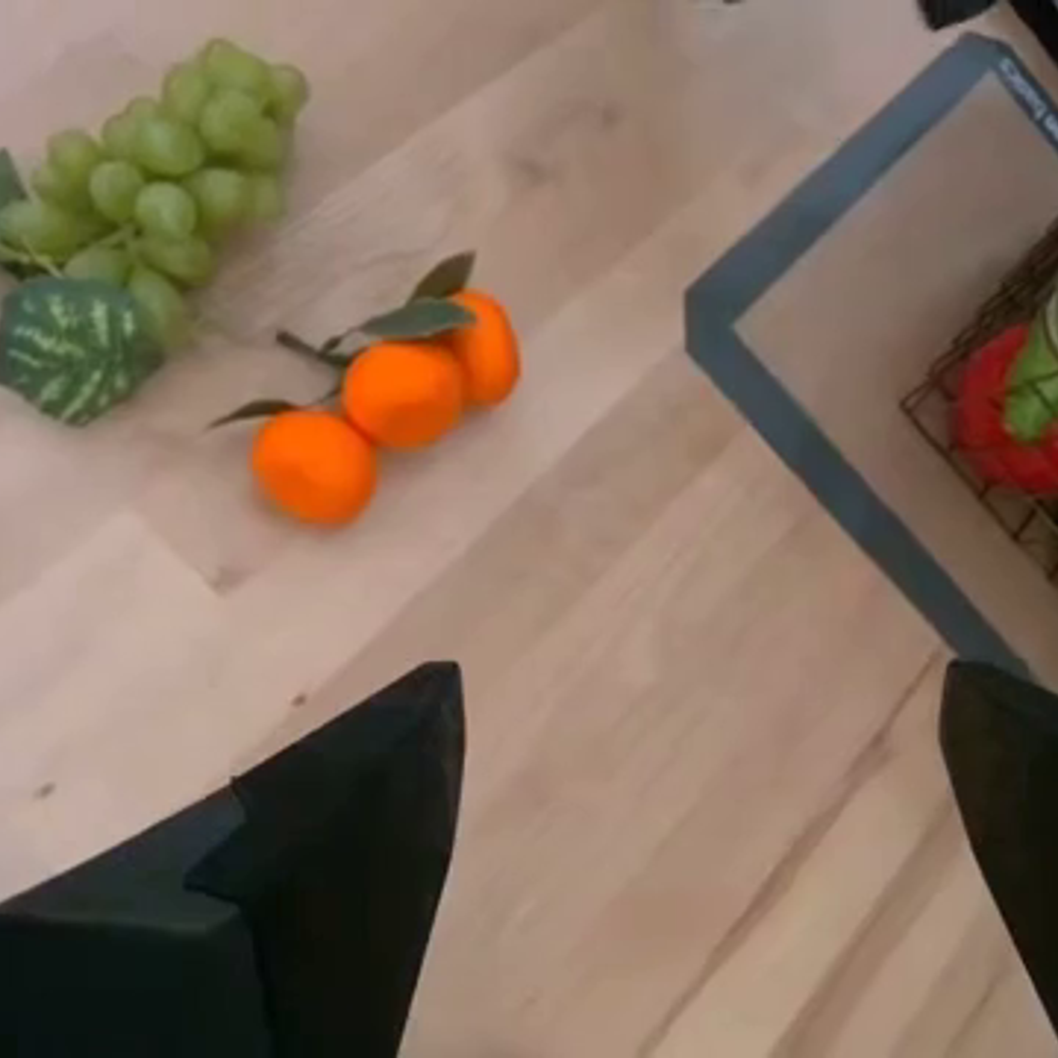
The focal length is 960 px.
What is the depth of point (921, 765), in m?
0.436
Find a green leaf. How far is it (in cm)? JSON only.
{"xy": [72, 348], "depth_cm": 30.3}
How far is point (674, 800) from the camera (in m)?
0.390
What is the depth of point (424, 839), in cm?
9.0
